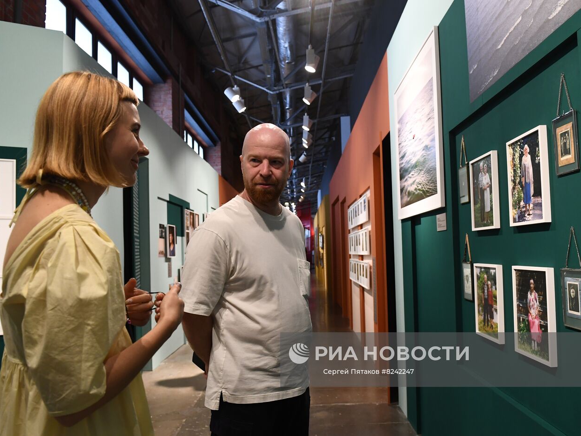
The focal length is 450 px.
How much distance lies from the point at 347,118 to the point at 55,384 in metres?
10.8

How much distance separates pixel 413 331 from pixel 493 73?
2.22m

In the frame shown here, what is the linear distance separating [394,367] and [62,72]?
13.4 ft

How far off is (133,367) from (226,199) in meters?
12.2

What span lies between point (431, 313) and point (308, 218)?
132 ft

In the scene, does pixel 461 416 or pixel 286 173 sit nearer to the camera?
pixel 286 173

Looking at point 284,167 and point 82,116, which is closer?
point 82,116

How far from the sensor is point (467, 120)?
7.99ft

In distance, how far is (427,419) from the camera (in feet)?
11.0

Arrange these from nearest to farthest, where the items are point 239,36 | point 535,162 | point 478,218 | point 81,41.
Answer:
1. point 535,162
2. point 478,218
3. point 81,41
4. point 239,36

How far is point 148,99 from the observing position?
30.4ft

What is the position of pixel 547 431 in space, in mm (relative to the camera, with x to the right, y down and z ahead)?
(957, 794, 1697)

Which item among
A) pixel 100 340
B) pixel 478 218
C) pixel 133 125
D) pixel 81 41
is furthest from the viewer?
pixel 81 41

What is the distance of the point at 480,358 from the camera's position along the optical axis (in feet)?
7.75

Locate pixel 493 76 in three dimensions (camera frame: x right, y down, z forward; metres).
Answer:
(0.92, -0.64, 2.06)

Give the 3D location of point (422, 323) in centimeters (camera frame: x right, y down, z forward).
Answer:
(100, 79, 341)

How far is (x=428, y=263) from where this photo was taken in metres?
3.23

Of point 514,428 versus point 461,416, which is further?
point 461,416

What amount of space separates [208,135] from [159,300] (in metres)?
12.7

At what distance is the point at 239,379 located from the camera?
5.77ft

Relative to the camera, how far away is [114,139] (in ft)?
3.28

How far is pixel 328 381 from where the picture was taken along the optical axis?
5.34 m

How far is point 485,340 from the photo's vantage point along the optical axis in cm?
229
